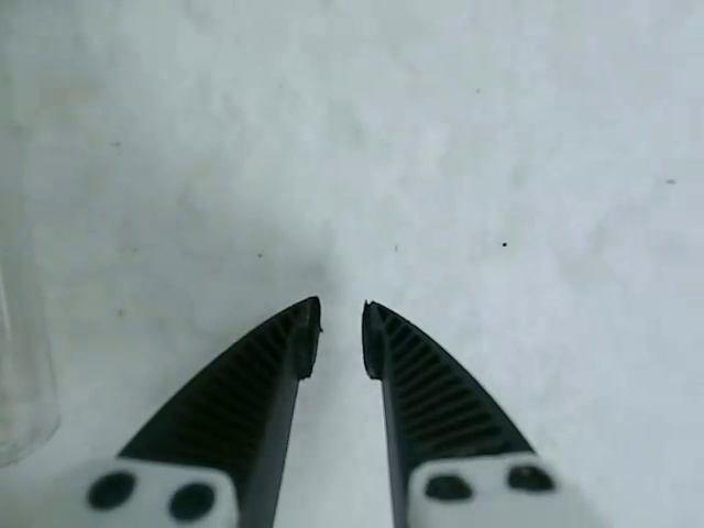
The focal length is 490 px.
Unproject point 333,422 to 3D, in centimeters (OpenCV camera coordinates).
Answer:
(-1.0, 5.3, 16.6)

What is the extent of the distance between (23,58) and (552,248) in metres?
0.17

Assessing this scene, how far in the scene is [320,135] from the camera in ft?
0.52

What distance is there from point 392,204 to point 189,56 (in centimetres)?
7.6

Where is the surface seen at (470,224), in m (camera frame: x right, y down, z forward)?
(0.036, -0.013, 0.168)

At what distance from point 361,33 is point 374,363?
0.336 ft

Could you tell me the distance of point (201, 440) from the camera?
86 millimetres

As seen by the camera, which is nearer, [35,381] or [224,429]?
[224,429]

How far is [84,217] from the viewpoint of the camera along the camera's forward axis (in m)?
0.15

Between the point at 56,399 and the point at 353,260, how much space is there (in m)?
0.10

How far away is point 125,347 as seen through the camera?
0.506 ft

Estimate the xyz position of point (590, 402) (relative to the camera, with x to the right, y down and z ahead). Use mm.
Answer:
(82, 50, 180)

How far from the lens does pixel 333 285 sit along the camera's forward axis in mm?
162

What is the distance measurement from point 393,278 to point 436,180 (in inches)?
1.40

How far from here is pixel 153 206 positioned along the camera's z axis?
5.98 inches

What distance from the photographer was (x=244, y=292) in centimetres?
15.8

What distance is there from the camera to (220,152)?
15.3cm

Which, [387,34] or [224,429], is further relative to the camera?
[387,34]

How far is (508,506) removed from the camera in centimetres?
7.4

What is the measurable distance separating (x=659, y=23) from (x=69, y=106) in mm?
192

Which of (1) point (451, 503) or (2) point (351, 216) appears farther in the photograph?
(2) point (351, 216)
